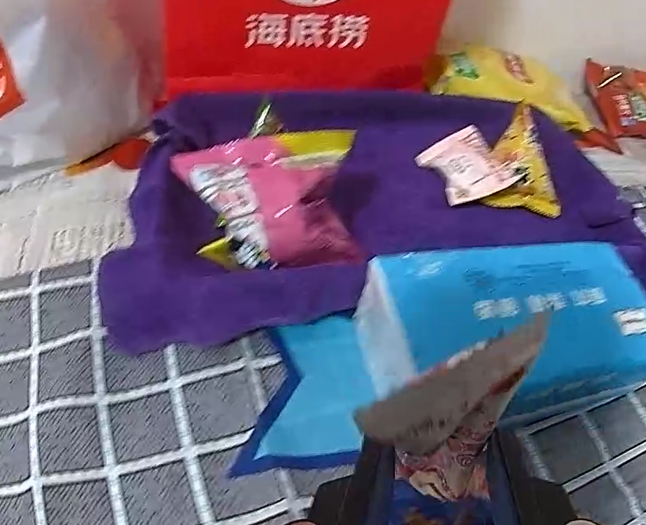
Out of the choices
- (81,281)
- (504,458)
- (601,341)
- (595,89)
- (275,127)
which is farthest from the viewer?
(595,89)

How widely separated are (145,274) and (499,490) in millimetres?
206

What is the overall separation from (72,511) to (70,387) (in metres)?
0.066

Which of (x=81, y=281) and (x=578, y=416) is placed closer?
(x=578, y=416)

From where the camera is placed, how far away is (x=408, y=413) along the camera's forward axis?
10.2 cm

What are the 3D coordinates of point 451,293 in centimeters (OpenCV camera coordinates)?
(5.9, 1.4, 21.8)

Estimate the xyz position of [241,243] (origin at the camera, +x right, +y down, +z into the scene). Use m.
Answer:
(-0.044, -0.011, 0.260)

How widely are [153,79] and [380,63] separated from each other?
20.1 cm

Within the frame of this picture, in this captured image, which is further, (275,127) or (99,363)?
(275,127)

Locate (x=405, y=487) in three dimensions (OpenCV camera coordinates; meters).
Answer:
(0.034, 0.099, 0.197)

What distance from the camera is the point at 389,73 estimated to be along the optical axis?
1.296 ft

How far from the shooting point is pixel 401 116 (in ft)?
1.348

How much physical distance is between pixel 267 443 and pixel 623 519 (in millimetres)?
191

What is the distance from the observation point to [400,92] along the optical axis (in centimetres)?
40.5

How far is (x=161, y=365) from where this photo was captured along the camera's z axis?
9.77 inches

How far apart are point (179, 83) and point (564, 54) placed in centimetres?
45.8

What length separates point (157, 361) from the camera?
0.250 m

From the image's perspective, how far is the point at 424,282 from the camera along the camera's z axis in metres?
0.222

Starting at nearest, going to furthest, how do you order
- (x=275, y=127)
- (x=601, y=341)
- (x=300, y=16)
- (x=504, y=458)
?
(x=504, y=458) < (x=601, y=341) < (x=275, y=127) < (x=300, y=16)

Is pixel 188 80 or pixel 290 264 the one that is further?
pixel 188 80

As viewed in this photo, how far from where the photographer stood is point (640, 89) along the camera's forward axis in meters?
0.504

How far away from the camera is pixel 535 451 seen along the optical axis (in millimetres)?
223

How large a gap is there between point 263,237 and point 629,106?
0.496 meters
